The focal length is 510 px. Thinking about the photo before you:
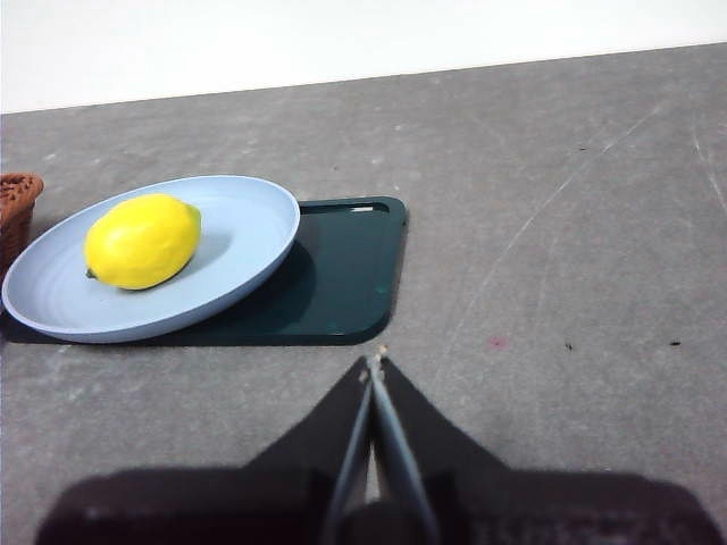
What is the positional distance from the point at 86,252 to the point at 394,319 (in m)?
0.202

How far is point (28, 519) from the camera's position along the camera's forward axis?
0.234m

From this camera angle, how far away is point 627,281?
0.311 meters

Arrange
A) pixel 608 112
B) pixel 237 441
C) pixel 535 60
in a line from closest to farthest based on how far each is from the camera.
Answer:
pixel 237 441, pixel 608 112, pixel 535 60

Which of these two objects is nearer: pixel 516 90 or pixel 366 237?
pixel 366 237

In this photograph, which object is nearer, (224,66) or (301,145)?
(301,145)

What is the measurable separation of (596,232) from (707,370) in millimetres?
129

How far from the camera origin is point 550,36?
2.205 feet

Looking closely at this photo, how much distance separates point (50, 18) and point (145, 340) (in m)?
0.647

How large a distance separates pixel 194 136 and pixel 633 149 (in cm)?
47.4

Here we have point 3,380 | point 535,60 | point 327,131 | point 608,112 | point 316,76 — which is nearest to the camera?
point 3,380

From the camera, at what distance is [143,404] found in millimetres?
282

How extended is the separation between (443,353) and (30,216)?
33.9 cm

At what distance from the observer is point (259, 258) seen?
1.191ft

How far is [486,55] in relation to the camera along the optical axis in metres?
0.693

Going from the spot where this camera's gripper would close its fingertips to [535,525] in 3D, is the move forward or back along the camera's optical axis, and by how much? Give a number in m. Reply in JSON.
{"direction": "back", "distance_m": 0.070}

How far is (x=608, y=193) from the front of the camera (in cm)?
39.4

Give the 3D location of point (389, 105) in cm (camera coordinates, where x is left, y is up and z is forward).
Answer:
(-2.0, 20.2, 62.3)

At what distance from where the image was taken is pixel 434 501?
0.067 m

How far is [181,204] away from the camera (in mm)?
356

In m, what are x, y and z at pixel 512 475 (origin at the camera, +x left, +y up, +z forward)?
(-0.016, -0.023, 0.058)

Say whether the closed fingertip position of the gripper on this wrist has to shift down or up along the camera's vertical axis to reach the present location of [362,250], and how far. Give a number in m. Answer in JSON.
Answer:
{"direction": "up", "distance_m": 0.044}

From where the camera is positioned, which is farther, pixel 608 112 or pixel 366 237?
pixel 608 112

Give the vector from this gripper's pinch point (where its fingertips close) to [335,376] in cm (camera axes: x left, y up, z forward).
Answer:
(2.1, -2.8, 15.8)

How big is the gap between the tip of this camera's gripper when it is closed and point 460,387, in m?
0.150

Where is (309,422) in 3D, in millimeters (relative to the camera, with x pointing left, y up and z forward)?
(12, -28, 94)

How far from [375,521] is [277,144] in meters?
0.472
